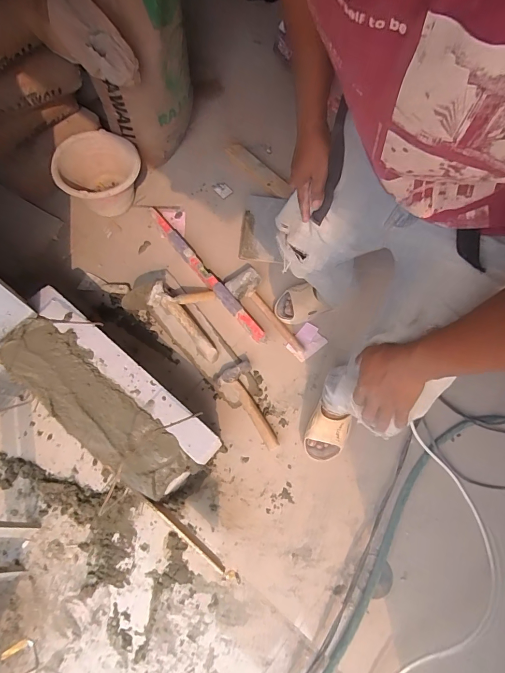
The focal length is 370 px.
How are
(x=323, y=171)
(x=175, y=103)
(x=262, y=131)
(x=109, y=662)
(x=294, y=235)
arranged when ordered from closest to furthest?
1. (x=323, y=171)
2. (x=294, y=235)
3. (x=109, y=662)
4. (x=175, y=103)
5. (x=262, y=131)

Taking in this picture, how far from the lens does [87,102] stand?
131.0 cm

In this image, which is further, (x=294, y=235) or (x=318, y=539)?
(x=318, y=539)

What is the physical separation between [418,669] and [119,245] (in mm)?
1408

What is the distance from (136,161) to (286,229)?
646mm

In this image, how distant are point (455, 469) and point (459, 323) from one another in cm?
81.0

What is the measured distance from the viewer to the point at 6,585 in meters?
0.91

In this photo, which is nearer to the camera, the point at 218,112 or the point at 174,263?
the point at 174,263

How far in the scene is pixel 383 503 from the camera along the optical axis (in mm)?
987

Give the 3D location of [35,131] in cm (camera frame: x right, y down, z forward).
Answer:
(-66.5, -62.8, 115.8)

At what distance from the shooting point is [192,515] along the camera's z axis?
3.154ft

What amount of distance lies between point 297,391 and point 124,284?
623mm

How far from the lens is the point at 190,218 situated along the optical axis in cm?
129.7

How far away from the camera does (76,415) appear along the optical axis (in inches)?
33.28

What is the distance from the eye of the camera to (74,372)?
0.87 m

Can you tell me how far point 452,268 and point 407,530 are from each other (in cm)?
80.2

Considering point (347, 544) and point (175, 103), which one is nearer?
point (347, 544)

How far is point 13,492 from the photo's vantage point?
3.198 ft

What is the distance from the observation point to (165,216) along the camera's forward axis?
127.7 centimetres

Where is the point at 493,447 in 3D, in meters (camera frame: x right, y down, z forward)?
(0.681, 0.315, 1.046)

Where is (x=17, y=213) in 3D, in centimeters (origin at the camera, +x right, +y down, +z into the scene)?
(-69.9, -36.6, 112.4)

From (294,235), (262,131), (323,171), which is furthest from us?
(262,131)

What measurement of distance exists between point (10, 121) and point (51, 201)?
232mm
